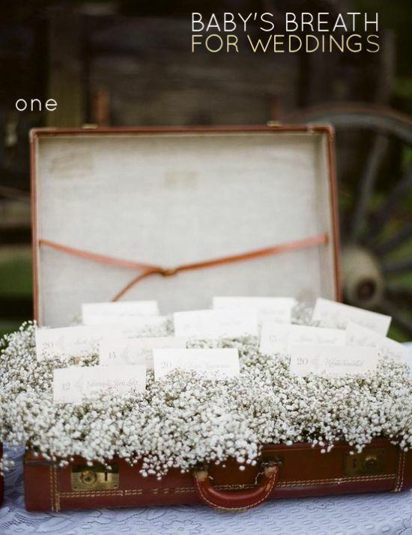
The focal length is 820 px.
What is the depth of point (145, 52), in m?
1.729
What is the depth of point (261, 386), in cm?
104.5
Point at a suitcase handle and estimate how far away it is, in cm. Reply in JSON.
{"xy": [236, 495], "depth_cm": 99.7}
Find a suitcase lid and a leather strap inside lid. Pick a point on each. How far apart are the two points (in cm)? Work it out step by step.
Suitcase lid: at (180, 215), depth ≈ 142.3 cm
Leather strap inside lid: at (184, 267), depth ≈ 141.3 cm
Offset across the image ≈ 9.0 cm
Depth offset = 142.3 − 141.3 = 1.0 cm
Straight-line distance = √(offset across the image² + depth offset²) = √(9.0² + 1.0²) = 9.1 cm
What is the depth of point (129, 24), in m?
1.716
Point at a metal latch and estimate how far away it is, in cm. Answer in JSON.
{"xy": [94, 477], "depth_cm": 99.6}
